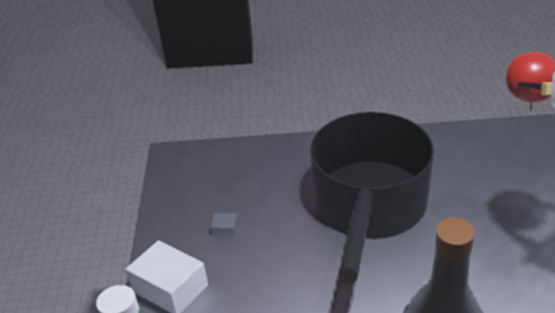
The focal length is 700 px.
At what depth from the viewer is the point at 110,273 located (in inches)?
69.90

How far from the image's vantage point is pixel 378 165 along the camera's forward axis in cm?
106.1

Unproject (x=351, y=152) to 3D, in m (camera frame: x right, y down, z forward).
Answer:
(0.113, -0.006, 1.054)

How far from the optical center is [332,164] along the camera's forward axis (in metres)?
1.046

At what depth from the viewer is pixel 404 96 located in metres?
2.272

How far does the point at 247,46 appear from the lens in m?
2.438

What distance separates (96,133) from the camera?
7.305 feet

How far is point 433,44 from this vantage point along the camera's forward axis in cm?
251.7

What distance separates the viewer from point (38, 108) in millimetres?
2353

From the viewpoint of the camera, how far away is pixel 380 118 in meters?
1.016
